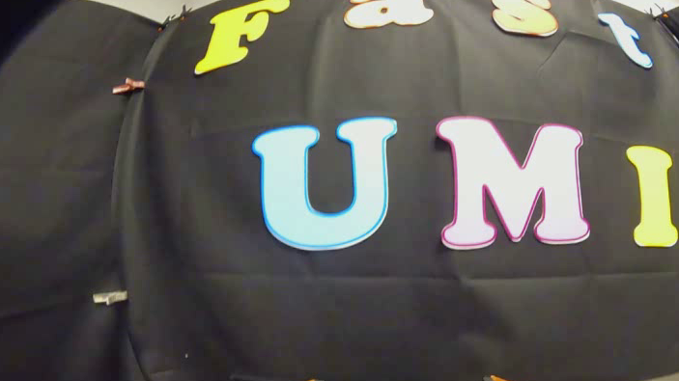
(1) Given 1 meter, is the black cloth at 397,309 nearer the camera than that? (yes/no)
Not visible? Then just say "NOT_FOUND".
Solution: Yes.
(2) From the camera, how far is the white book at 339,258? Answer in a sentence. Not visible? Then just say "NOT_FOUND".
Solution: NOT_FOUND
